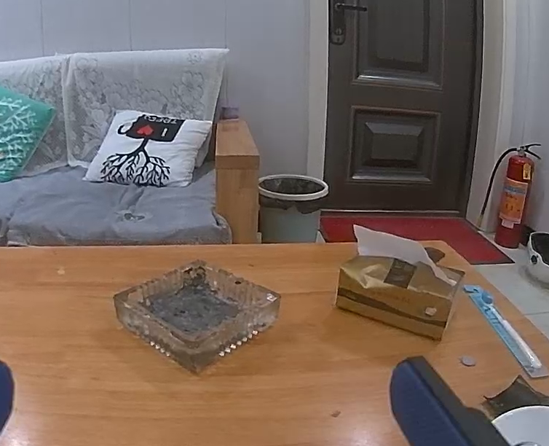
Question: What distance separates the gold tissue box from the camera? Use inches. Number only. If something is missing from the image, reply absent.
Answer: 21.5

Question: I'm trying to figure out how much farther back point (430, 108) is than point (445, 280). Any idea? Use inches. Number only.
Answer: 65.7

